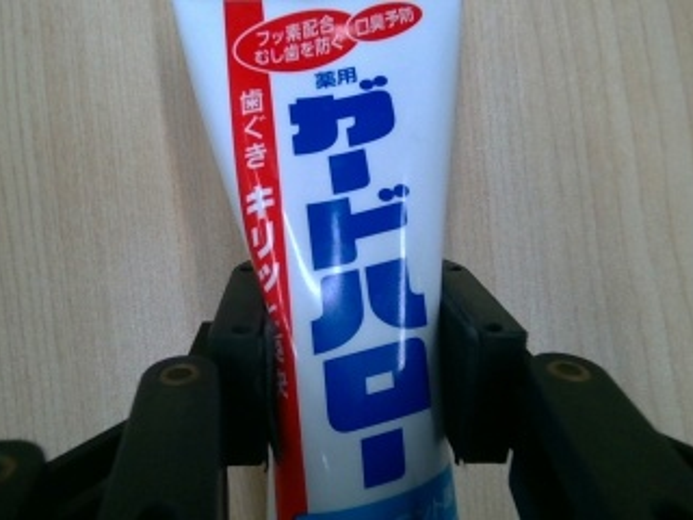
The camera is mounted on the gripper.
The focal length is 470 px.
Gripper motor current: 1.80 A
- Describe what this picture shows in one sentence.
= A black two-fingered gripper is positioned around a white toothpaste tube with blue and red Japanese lettering and design, against a light wood-grain surface.
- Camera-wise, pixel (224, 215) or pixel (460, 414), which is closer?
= pixel (460, 414)
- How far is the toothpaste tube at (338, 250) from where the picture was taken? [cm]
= 7.6
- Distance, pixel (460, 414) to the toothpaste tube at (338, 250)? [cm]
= 3.2
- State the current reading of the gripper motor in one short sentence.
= The gripper motor current is 1.80 A.
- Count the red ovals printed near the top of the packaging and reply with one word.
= Two
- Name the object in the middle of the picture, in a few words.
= A tube of toothpaste
